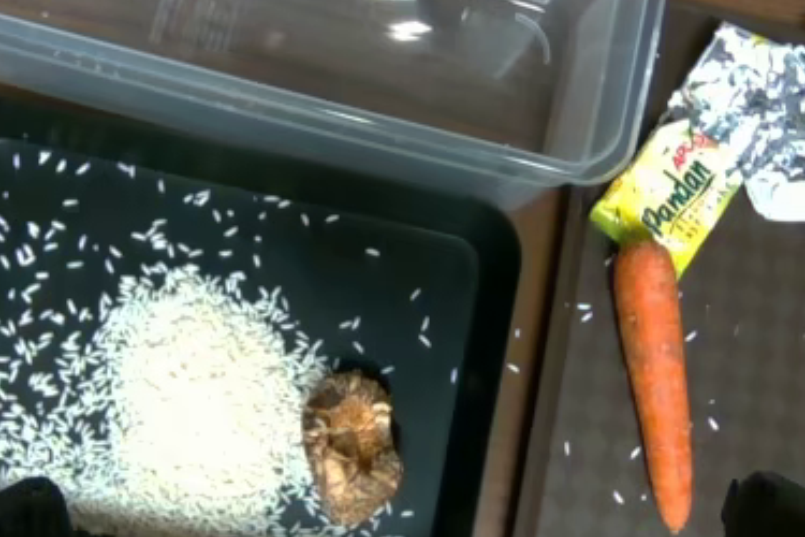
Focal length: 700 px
Say how far the carrot @ (645, 273) is from the black tray @ (445, 239). [centimetres] Number only.
Answer: 9.5
Check the length of the carrot. [centimetres] Number only.
Answer: 13.5
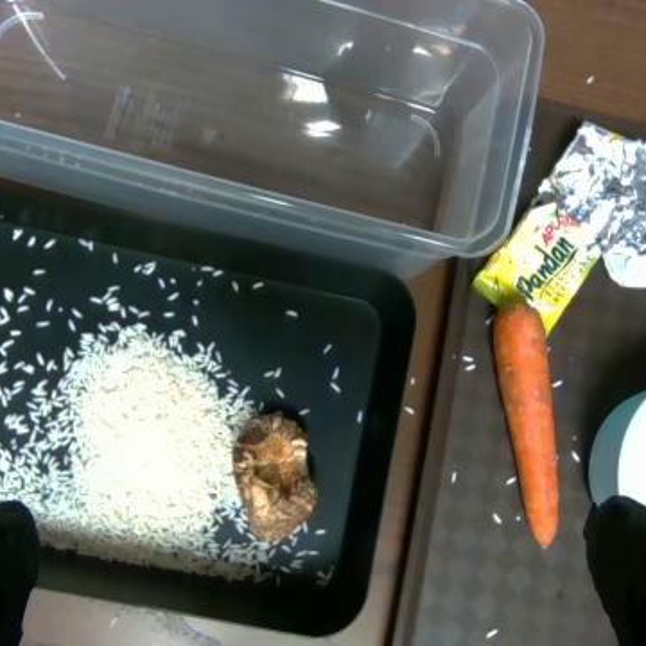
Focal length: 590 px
Say how far the carrot @ (519, 332) is from the black tray @ (352, 304). [centimetres] Number only.
Answer: 9.5
